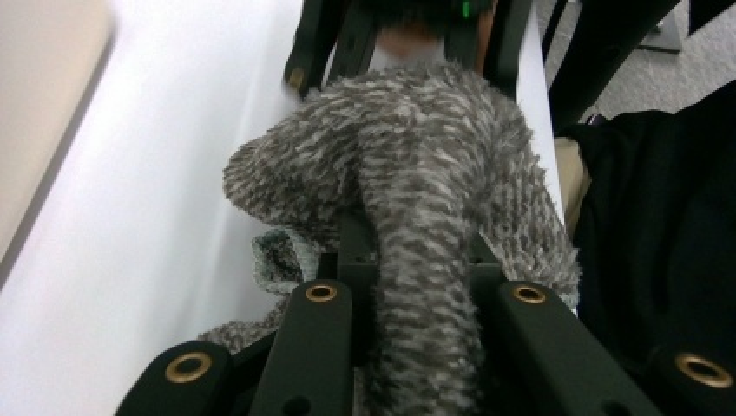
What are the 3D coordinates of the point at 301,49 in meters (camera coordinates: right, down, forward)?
(-0.026, -0.061, 0.144)

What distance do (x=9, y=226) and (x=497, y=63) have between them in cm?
22.5

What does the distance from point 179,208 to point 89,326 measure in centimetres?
6.8

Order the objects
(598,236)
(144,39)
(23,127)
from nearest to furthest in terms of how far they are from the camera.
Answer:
1. (23,127)
2. (144,39)
3. (598,236)

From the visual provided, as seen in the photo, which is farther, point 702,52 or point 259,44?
point 702,52

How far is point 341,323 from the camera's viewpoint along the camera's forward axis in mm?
63

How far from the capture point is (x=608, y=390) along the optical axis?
0.05 meters

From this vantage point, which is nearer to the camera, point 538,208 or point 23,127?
point 538,208

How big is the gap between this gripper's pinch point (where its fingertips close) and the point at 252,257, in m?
0.10

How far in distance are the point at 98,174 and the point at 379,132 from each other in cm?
19.0

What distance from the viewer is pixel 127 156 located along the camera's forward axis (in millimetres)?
205

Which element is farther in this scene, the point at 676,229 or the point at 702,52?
the point at 702,52

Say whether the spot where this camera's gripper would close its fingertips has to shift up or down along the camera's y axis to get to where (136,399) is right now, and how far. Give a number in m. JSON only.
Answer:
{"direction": "down", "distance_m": 0.019}

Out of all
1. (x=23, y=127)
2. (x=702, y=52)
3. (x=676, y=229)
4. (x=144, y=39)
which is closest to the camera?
(x=23, y=127)

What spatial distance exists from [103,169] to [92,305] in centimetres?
7.3

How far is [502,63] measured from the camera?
0.420ft

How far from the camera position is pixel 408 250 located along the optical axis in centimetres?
7.4

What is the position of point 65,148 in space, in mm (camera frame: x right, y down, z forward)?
(-163, -32, 201)

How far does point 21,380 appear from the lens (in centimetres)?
16.6

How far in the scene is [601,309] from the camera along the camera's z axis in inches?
10.62

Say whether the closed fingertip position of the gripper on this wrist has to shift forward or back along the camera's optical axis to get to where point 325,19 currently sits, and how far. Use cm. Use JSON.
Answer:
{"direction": "forward", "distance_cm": 2.9}

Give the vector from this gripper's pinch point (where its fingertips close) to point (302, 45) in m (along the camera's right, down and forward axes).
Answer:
(-0.034, -0.069, 0.030)

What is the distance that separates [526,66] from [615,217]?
142mm

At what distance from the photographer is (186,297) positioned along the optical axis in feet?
0.60

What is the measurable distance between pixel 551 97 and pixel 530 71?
10.24 inches

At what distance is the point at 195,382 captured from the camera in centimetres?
5.4

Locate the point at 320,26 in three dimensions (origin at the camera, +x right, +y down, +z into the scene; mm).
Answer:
(-18, -68, 141)
